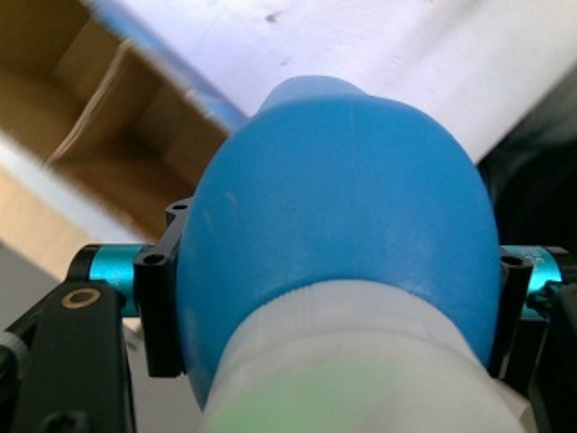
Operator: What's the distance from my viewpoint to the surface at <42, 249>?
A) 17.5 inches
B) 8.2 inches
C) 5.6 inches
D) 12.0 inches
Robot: A) 17.5 inches
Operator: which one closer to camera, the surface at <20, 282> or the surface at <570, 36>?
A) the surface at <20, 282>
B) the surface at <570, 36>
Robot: B) the surface at <570, 36>
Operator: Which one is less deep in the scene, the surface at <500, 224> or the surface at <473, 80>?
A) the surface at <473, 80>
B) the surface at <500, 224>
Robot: A) the surface at <473, 80>
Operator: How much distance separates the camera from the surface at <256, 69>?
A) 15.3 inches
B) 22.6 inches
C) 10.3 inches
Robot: A) 15.3 inches
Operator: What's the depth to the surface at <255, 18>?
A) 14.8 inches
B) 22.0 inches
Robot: A) 14.8 inches
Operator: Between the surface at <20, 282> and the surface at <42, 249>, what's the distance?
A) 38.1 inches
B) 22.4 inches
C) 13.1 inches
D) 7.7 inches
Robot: A) 38.1 inches
